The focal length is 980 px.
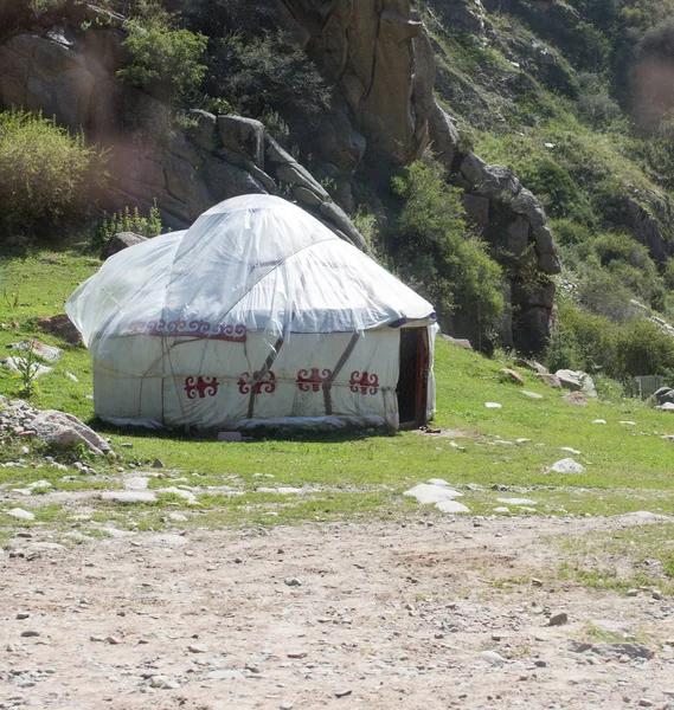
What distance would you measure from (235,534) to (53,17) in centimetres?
2274

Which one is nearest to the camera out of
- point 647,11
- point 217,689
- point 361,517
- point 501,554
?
point 217,689

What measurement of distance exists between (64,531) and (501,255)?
2737cm

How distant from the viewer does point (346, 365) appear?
48.6ft

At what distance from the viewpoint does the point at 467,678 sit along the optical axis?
4.47 m

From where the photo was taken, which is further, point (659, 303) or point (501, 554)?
point (659, 303)

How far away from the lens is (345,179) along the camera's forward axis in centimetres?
2989

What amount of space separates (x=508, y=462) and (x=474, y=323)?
57.0ft

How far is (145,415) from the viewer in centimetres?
1436

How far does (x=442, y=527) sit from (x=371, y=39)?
26.2 m

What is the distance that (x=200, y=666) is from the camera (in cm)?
452

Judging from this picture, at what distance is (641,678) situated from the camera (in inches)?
177

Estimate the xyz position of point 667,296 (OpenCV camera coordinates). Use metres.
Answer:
(16.00, -2.84, 47.41)

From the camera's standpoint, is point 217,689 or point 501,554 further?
point 501,554

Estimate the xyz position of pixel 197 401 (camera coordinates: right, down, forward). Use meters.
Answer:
(-2.04, 0.68, 14.29)

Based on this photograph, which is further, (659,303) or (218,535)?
(659,303)

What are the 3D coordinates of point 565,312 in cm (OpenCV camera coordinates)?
(823, -151, 3525)

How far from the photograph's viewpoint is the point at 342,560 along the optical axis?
675cm

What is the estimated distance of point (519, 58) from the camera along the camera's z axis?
5778 cm

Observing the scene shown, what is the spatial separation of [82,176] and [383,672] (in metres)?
21.9

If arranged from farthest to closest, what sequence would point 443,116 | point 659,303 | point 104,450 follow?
point 659,303
point 443,116
point 104,450

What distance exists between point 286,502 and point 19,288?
13.5m

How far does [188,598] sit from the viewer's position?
566cm
